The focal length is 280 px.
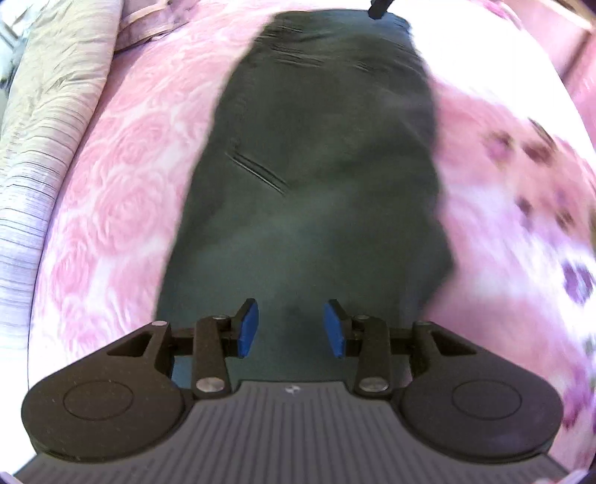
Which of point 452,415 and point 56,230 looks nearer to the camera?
point 452,415

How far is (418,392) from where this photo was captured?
5.5cm

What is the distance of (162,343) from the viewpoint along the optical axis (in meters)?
0.083

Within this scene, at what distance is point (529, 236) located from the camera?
0.576 feet

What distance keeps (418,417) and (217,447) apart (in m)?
0.041

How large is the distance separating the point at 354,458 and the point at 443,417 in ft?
0.071

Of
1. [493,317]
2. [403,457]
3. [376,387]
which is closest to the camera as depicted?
[403,457]

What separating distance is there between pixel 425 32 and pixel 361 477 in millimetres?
439

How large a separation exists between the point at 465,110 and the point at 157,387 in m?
0.321

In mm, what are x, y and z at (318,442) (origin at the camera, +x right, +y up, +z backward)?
(5, -38, -44)

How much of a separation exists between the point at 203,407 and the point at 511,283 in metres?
0.231

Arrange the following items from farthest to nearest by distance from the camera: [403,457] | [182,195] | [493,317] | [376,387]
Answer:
1. [182,195]
2. [493,317]
3. [376,387]
4. [403,457]

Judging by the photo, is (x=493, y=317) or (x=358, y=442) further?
(x=493, y=317)

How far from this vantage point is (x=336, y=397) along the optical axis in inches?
2.28

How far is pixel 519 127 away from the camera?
0.200 metres

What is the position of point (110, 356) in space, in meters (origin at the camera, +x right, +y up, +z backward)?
(-0.054, -0.032, -0.064)

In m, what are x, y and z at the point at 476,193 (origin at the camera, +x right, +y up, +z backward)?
(0.160, 0.047, -0.202)

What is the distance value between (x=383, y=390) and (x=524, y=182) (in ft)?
0.818

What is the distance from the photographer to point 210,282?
0.698 feet

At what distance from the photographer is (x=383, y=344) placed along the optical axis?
8.4 cm

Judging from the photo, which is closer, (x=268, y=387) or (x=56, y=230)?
(x=268, y=387)

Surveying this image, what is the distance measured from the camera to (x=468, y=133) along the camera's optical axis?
0.706ft

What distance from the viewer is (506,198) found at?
0.628 ft
